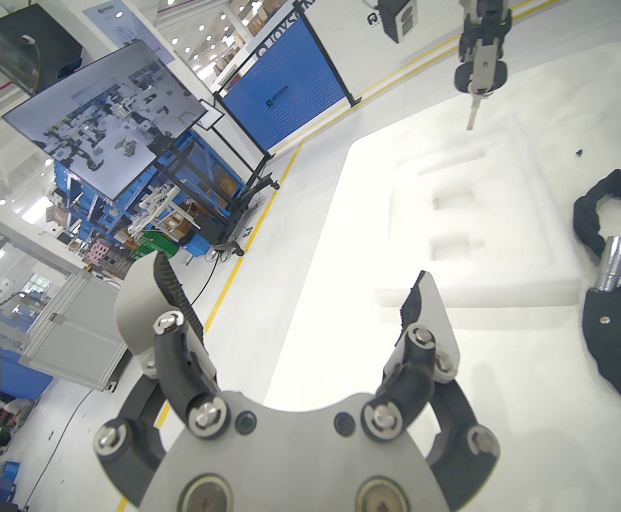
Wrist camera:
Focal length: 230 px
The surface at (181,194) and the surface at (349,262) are 8.5 ft apart.
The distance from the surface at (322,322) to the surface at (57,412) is 14.9 ft.
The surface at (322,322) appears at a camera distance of 1.2 ft.
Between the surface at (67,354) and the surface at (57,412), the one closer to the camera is the surface at (67,354).
